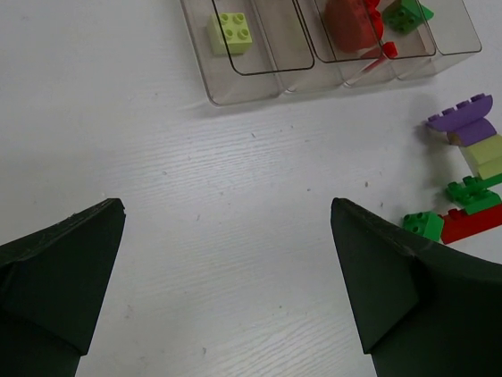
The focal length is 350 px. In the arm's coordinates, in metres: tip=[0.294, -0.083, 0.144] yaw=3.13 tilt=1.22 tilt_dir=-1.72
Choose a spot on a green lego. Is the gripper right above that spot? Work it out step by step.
Green lego: pixel (234, 24)
Spot straight below the gripper: (168, 238)
Gap right in the image: about 0.046 m
Gap up in the image: about 0.193 m
Image right, in the arm's axes = (cos(yaw), sin(yaw)) = (cos(3.13), sin(3.13)) = (-1.000, 0.012)
Image up, in the arm's axes = (-sin(yaw), cos(yaw)) = (-0.012, -1.000)
Move = gap right * image right + gap up * image up = 0.046 * (-1.000, 0.012) + 0.193 * (-0.012, -1.000) = (-0.048, -0.192) m
Goal = tip + move = (0.294, -0.083) + (-0.048, -0.192) = (0.246, -0.275) m
Length of the move = sqrt((-0.048)^2 + (-0.192)^2) = 0.198 m
Lined up (within 0.02 m)? 0.198 >= 0.02, so no
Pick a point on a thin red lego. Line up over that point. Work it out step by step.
Thin red lego: pixel (461, 225)
Spot straight below the gripper: (168, 238)
Gap right in the image: about 0.284 m
Gap up in the image: about 0.017 m
Image right, in the arm's axes = (cos(yaw), sin(yaw)) = (cos(3.13), sin(3.13)) = (-1.000, 0.012)
Image up, in the arm's axes = (-sin(yaw), cos(yaw)) = (-0.012, -1.000)
Move = gap right * image right + gap up * image up = 0.284 * (-1.000, 0.012) + 0.017 * (-0.012, -1.000) = (-0.284, -0.014) m
Goal = tip + move = (0.294, -0.083) + (-0.284, -0.014) = (0.010, -0.097) m
Length of the move = sqrt((-0.284)^2 + (-0.014)^2) = 0.284 m
Lined up before moving (within 0.02 m)? 0.284 >= 0.02, so no
